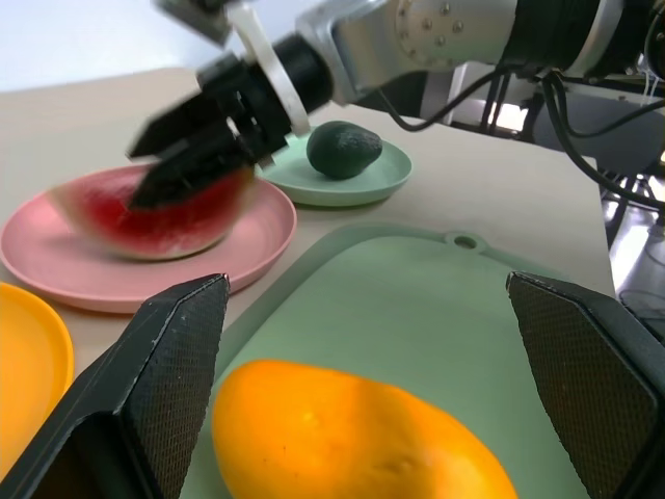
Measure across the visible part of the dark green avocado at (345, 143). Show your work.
Actual span ≈ 6.0 cm
Opposite edges: (328, 178), (355, 124)
Span in pixels = √((355 − 328)² + (178 − 124)²) = 60 px
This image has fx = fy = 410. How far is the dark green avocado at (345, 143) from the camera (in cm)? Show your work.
Distance = focal length × actual span / span in pixels = 410 × 6.0 / 60 = 41.0 cm
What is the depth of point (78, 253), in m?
0.280
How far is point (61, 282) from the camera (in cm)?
25.0
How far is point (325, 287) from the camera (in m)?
0.274
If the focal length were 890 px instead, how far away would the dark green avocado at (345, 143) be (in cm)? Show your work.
Distance = focal length × actual span / span in pixels = 890 × 6.0 / 60 = 89.0 cm
